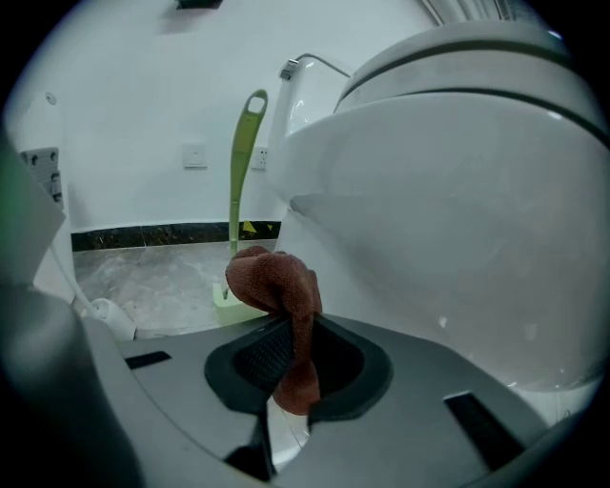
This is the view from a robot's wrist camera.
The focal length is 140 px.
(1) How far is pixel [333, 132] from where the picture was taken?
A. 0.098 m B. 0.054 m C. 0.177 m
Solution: A
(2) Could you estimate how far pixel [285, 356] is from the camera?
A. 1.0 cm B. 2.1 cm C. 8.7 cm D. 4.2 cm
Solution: C
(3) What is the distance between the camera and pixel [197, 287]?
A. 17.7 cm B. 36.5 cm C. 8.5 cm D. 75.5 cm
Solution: B
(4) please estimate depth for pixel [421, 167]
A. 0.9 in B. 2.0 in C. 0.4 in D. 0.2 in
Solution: B
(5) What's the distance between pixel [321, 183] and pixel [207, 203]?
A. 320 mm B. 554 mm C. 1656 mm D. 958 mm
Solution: B
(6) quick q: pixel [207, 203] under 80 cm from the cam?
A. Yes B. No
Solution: A
